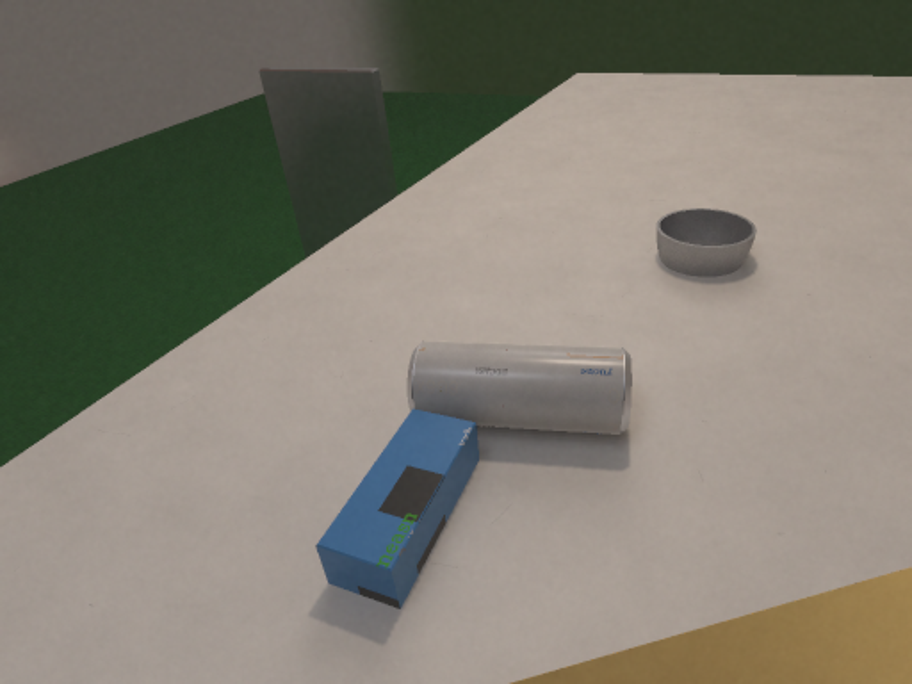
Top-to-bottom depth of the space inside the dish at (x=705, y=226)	3 cm
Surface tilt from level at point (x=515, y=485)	0 deg
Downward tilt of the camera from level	34 deg
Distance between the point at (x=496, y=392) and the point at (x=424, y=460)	6 cm
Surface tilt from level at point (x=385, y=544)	0 deg
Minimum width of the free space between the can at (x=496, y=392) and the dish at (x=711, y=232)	18 cm
